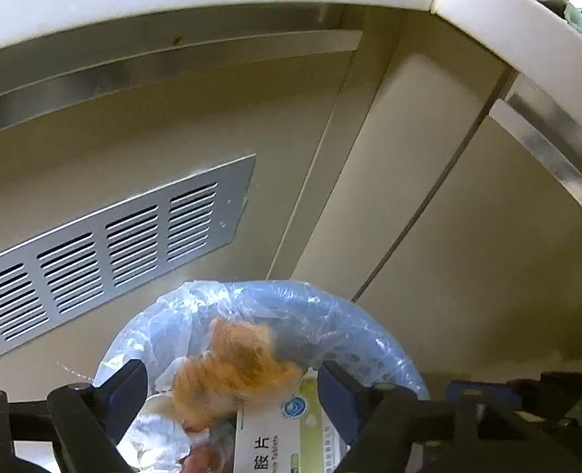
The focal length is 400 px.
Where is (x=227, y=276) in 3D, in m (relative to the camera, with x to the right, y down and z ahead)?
(-0.051, 0.032, 0.324)

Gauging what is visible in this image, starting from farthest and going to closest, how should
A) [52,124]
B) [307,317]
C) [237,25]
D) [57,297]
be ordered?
[307,317] > [57,297] > [237,25] > [52,124]

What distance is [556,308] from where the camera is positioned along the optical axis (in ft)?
0.717

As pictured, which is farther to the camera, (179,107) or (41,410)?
(179,107)

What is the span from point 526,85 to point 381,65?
0.098m

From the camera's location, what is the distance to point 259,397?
252 mm

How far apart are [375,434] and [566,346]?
8.69 inches

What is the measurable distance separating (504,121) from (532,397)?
0.160 metres

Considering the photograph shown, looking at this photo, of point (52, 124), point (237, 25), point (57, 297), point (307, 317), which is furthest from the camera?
point (307, 317)

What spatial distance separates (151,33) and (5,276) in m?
0.127

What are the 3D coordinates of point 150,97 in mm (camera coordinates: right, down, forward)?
(-54, -57, 149)

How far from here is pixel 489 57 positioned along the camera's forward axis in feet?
0.653

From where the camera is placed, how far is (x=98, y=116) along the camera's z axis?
137 millimetres

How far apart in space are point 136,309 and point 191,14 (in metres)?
0.201

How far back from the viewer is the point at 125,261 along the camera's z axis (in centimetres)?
21.5

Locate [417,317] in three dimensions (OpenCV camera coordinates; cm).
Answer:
(10.6, 6.5, 32.2)

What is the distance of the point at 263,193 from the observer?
0.268m

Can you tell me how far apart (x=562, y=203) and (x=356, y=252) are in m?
0.189

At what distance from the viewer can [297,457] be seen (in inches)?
8.95

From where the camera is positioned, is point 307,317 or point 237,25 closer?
point 237,25

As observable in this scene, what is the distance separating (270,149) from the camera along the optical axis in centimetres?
23.5

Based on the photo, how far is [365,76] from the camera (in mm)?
246

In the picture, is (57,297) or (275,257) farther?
(275,257)
